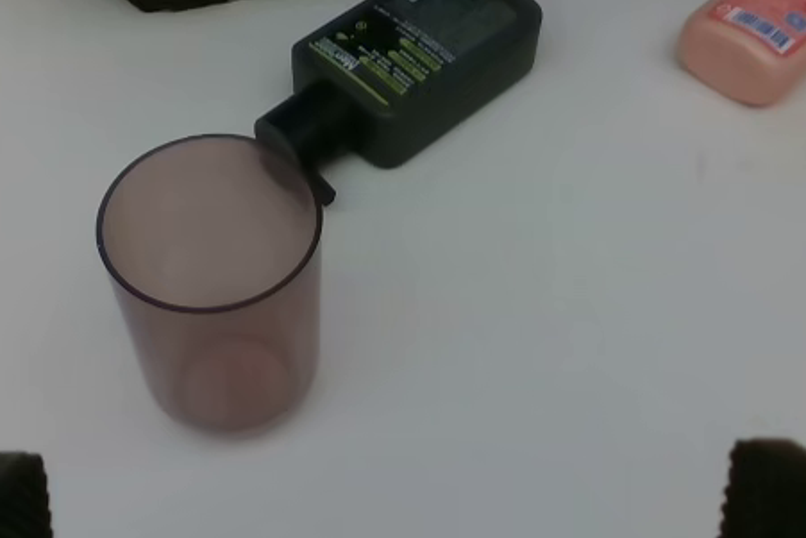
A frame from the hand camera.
[INFO] the mauve cup/the pink bottle farther from lens: The pink bottle
[INFO] the mauve cup span: 10 centimeters
[INFO] the mauve cup physical width: 6 centimeters
